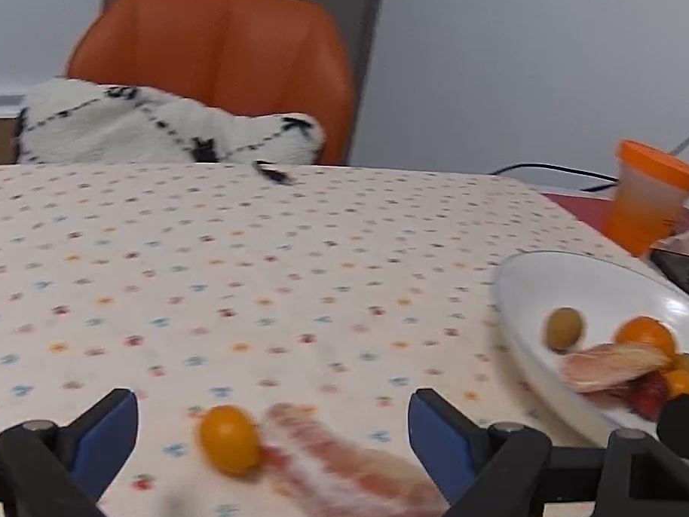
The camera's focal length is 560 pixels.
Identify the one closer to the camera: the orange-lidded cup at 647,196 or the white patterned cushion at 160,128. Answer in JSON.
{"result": "orange-lidded cup"}
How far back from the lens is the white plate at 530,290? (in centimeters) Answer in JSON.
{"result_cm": 32.9}
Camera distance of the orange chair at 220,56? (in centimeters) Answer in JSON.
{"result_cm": 92.7}
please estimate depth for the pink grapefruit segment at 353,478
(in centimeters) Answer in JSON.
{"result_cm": 19.1}
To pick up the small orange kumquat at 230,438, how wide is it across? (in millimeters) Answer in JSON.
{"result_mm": 22}
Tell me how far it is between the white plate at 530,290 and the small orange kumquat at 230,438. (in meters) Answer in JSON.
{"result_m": 0.224}
